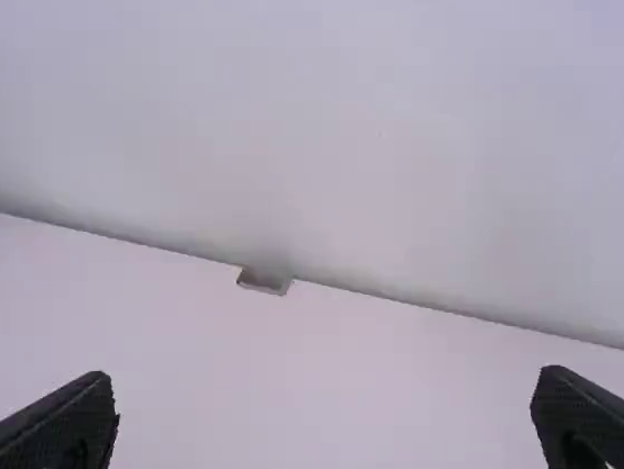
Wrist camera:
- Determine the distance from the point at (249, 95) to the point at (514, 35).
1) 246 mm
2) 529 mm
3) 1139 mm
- 1) 246 mm
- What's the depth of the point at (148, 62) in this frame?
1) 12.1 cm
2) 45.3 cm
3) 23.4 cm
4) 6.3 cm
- 2) 45.3 cm
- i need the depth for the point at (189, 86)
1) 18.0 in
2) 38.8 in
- 1) 18.0 in
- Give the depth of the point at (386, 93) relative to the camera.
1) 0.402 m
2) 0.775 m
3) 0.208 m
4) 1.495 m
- 1) 0.402 m
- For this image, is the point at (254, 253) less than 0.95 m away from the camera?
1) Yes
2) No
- 1) Yes
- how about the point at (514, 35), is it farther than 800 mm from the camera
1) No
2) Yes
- 1) No
